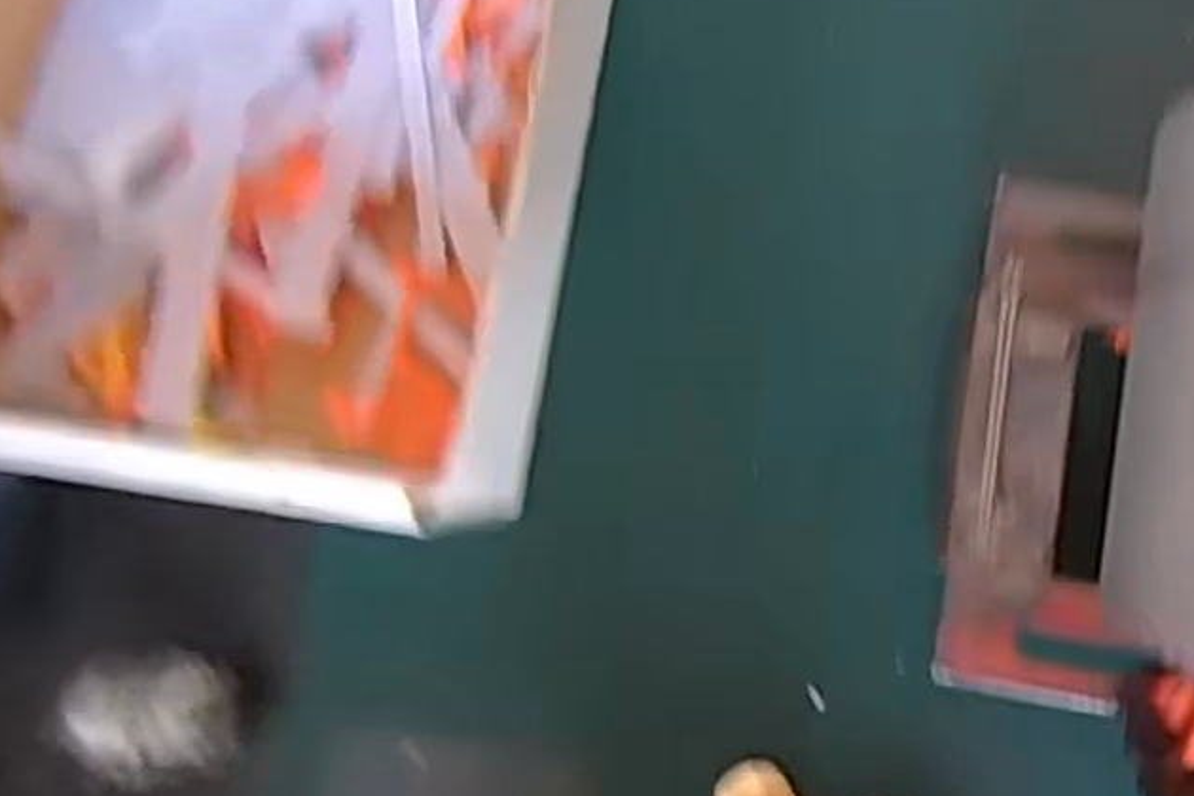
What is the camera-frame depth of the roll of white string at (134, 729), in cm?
34.7
